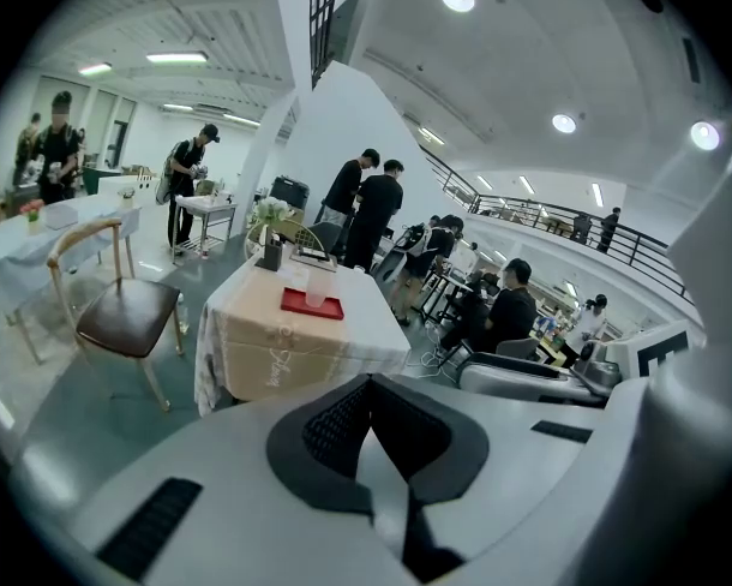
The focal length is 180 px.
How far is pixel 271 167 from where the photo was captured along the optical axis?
2685 mm

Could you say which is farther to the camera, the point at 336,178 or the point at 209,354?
the point at 336,178

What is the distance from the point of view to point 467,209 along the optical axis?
5047 mm

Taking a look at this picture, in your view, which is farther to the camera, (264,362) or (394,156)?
(394,156)

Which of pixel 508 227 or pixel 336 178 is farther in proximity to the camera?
pixel 508 227

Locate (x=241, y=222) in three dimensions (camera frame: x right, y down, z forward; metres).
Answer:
(-1.796, -1.003, 2.212)

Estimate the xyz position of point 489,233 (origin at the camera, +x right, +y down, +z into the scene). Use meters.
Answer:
(3.649, -1.746, 4.595)

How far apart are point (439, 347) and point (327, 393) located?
2.26 metres

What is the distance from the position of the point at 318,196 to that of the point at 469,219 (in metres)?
4.79

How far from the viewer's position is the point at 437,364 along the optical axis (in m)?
1.73

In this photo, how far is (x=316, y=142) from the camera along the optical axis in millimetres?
2506

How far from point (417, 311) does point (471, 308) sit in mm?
847

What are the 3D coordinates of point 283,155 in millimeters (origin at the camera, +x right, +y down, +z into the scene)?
(-1422, -2355, 2490)

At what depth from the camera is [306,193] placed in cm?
260.4

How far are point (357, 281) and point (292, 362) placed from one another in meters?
0.54

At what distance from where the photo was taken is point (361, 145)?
2693 millimetres

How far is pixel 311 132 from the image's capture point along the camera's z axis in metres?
2.42

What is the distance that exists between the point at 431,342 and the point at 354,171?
2.30 metres

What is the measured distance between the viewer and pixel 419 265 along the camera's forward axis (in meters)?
1.94

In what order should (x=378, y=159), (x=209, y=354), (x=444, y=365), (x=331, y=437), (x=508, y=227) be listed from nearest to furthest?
1. (x=331, y=437)
2. (x=209, y=354)
3. (x=444, y=365)
4. (x=378, y=159)
5. (x=508, y=227)

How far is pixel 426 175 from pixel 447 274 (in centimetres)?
233.2

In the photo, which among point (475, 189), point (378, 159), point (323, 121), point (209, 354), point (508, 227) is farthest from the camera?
point (475, 189)

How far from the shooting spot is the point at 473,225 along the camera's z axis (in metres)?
5.01
